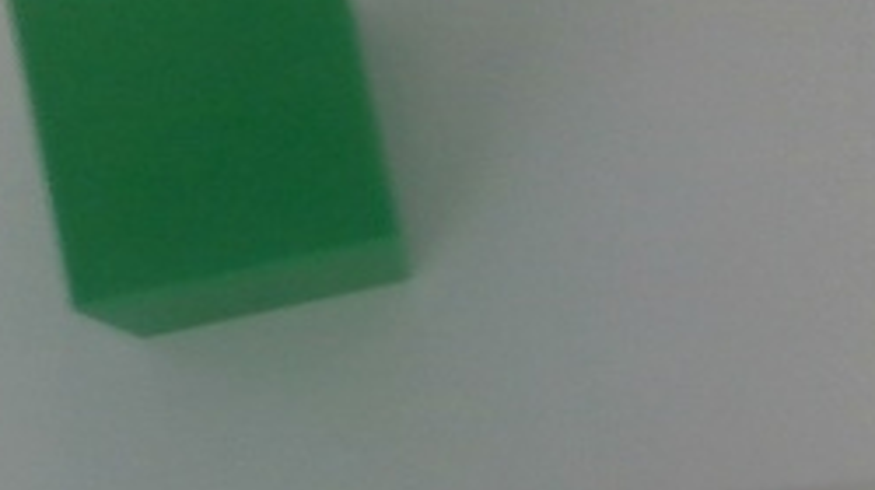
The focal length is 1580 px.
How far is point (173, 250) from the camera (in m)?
0.222
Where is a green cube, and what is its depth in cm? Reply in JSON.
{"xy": [187, 40], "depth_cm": 22.1}
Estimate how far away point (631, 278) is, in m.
0.274
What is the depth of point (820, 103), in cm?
27.3
